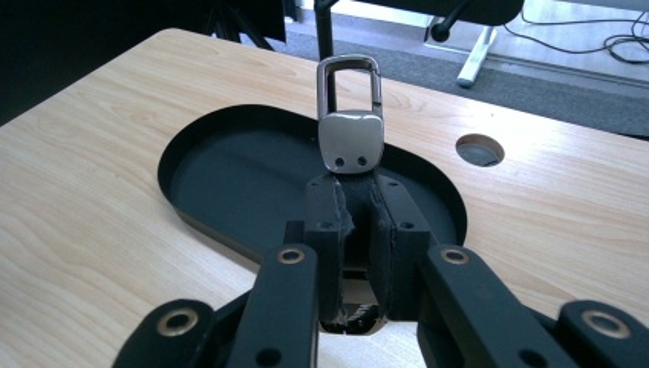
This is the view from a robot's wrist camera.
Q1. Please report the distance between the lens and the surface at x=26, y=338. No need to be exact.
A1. The surface at x=26, y=338 sits about 10 inches away.

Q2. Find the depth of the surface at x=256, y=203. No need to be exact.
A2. Close to 13 inches.

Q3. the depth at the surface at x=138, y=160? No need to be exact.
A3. 15 inches or so.

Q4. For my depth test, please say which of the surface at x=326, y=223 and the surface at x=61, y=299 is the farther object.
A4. My answer is the surface at x=61, y=299.

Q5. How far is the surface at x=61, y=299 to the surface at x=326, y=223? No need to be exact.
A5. They're about 12 inches apart.

